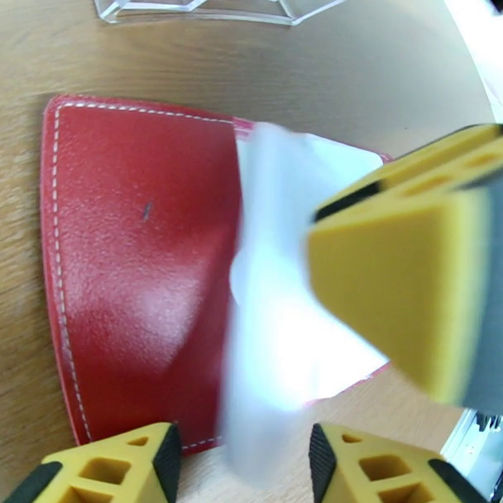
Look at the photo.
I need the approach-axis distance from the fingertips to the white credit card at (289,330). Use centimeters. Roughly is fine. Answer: The approach-axis offset between the TCP and the white credit card at (289,330) is 3 centimeters.
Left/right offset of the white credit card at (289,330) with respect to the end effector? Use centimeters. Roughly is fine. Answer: The TCP must translate sideways to align with the white credit card at (289,330), by 1 centimeter to the right.
